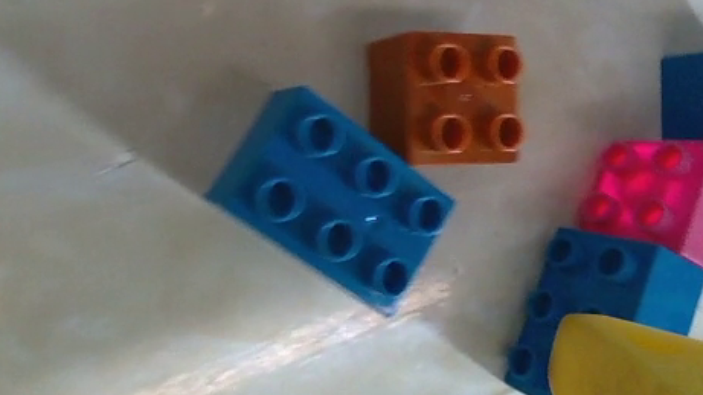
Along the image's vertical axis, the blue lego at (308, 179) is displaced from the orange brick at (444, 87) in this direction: down.
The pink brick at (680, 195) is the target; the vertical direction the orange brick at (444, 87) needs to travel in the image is down.
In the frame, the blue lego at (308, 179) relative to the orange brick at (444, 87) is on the left.
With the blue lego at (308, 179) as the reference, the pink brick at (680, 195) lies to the right in the picture.
